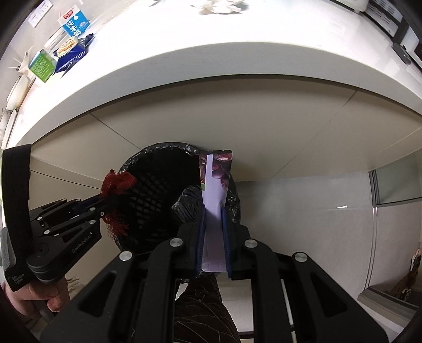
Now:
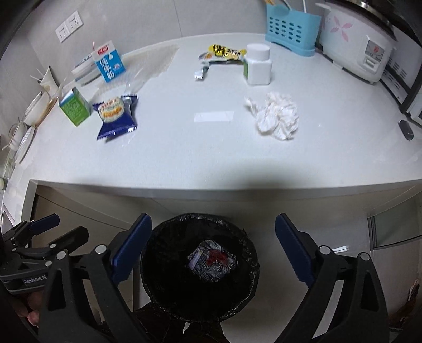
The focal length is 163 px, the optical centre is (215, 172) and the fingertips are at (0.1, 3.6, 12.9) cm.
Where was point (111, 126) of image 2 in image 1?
[66, 59]
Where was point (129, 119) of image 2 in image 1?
[80, 48]
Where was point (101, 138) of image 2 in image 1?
[56, 72]
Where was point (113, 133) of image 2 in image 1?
[68, 65]
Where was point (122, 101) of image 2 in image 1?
[77, 38]
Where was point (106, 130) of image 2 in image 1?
[62, 64]
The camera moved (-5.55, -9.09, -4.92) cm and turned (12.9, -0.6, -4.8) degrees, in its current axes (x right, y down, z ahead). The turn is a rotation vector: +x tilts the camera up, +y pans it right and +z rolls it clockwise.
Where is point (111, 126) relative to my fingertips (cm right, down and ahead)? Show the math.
Same point in image 1: (66, 59)
Lens distortion: too large to triangulate
Depth by eye: about 20.5 cm
Right of the camera: about -15.8 cm
Down from the camera: about -6.9 cm
Offset = (right, down, depth) - fingertips = (-15.8, -6.9, 20.5) - (0.1, 3.6, 12.9) = (-15.9, -10.5, 7.6) cm
Between the fingers? no
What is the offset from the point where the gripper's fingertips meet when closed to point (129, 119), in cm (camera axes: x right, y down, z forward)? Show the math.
Same point in image 1: (80, 48)
Lens distortion: too large to triangulate
Depth by eye: about 21.7 cm
Right of the camera: about -13.3 cm
Down from the camera: about -8.2 cm
Offset = (right, down, depth) - fingertips = (-13.3, -8.2, 21.7) - (0.1, 3.6, 12.9) = (-13.4, -11.8, 8.8) cm
Between the fingers? no
